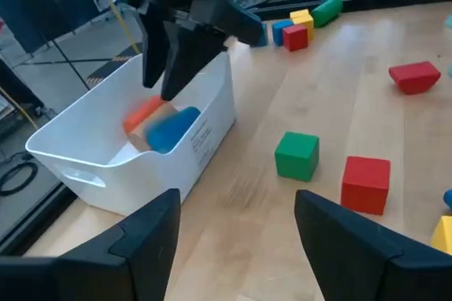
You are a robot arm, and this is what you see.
> If I'm looking into the lens and want the red cube at [365, 182] moved next to the green cube at [296, 155], do I move it to my right or left?
right
> When the green cube at [296, 155] is pulled away from the red cube at [365, 182], which side of the green cube at [296, 155] goes last, right or left?
right
